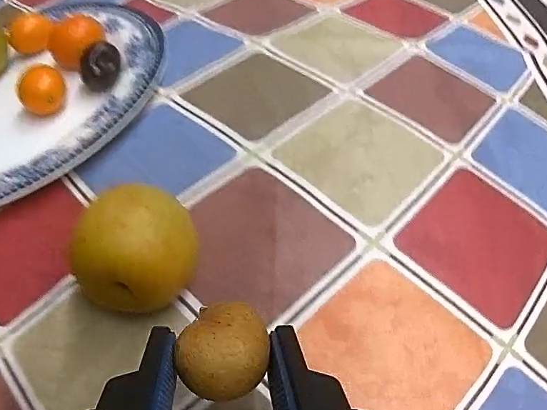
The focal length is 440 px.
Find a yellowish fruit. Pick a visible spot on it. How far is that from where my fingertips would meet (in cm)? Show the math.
Where the fingertips would meet: at (225, 342), depth: about 12.9 cm
Yellowish fruit: at (133, 253), depth: about 14.3 cm
Ahead = object depth - fingertip depth = 14.3 - 12.9 = 1.4 cm
Right of the fingertips: about -3.0 cm
Down from the fingertips: about -2.6 cm
Straight-line distance = sqrt(ahead^2 + right^2 + down^2) = sqrt(1.4^2 + (-3.0)^2 + (-2.6)^2) = 4.2 cm
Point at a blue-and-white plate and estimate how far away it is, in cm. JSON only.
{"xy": [6, 153], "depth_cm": 23.7}
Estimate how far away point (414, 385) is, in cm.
14.4
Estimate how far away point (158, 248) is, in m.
0.145
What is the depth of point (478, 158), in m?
0.203
